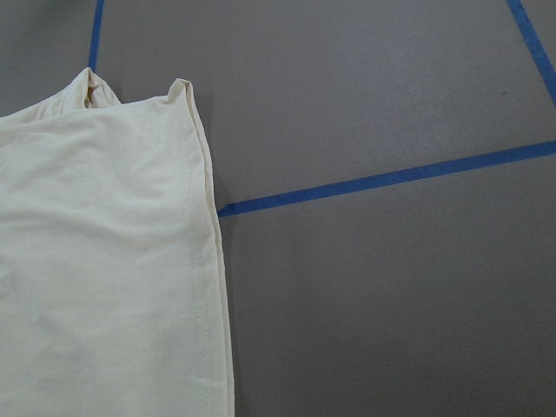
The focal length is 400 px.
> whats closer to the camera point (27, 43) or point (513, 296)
Point (513, 296)
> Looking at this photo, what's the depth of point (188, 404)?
259 millimeters
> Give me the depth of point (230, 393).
259 millimeters
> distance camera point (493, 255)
259 millimeters
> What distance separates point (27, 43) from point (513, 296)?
552 millimeters
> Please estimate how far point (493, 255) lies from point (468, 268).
17 millimeters
